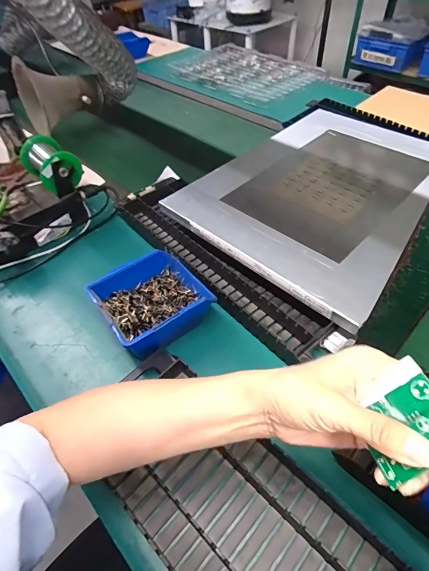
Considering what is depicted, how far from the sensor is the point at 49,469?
25.2cm

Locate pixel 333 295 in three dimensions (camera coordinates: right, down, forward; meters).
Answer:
(0.147, 0.013, 0.426)

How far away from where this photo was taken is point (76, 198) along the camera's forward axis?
0.61m

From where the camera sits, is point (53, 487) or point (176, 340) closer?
point (53, 487)

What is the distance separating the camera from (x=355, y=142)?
676mm

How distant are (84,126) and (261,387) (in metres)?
0.87

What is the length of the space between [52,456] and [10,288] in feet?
1.19

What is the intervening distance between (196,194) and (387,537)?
0.50 metres

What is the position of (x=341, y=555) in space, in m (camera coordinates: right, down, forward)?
(0.112, 0.238, 0.303)

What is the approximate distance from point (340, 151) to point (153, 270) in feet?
1.43

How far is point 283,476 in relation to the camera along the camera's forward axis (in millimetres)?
346

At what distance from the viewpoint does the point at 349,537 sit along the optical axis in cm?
31.3

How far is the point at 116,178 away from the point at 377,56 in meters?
2.08

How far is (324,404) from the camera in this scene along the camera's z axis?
0.20 metres

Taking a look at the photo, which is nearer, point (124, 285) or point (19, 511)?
point (19, 511)

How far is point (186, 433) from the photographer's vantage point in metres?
0.26

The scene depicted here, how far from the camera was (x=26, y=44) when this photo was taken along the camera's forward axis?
1342 millimetres

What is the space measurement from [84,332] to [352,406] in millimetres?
377

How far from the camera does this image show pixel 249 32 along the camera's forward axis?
2388 millimetres

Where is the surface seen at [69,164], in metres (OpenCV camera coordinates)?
(-0.240, -0.201, 0.569)

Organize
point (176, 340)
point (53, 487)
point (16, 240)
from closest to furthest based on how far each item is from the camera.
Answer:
point (53, 487)
point (176, 340)
point (16, 240)

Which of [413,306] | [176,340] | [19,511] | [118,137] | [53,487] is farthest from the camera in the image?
[118,137]

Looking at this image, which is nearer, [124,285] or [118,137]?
[124,285]
